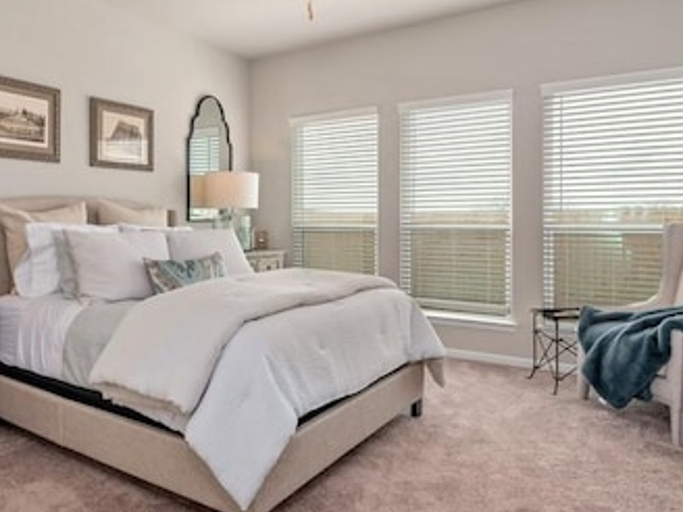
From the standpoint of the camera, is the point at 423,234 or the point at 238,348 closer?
the point at 238,348

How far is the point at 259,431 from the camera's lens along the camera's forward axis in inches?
76.1

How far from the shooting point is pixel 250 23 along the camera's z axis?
14.6 feet

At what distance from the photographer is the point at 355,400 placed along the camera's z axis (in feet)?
8.50

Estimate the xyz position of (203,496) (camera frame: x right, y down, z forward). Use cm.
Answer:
(-51, 87, 206)

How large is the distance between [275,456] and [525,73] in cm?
348

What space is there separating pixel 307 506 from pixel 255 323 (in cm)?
75

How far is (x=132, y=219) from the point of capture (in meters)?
3.90

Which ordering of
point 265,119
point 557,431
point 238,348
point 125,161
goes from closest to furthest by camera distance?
1. point 238,348
2. point 557,431
3. point 125,161
4. point 265,119

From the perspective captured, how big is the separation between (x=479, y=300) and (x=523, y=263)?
464mm

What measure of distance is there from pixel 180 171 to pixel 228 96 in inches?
39.1

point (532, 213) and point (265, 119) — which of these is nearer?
point (532, 213)

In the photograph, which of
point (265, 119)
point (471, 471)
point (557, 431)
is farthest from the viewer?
point (265, 119)

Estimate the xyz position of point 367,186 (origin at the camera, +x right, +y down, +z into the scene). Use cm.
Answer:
(20, -63, 504)

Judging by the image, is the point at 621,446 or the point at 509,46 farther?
the point at 509,46

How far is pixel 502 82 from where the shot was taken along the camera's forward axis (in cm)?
437

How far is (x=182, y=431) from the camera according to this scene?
81.8 inches

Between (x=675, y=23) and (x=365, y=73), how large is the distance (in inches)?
87.4

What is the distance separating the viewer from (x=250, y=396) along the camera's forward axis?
6.47 feet

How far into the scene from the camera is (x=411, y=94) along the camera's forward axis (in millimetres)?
4722

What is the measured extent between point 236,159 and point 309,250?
3.72ft

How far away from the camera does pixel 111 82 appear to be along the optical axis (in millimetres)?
3981

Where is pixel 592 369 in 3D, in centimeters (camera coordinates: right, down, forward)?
(131, 59, 325)
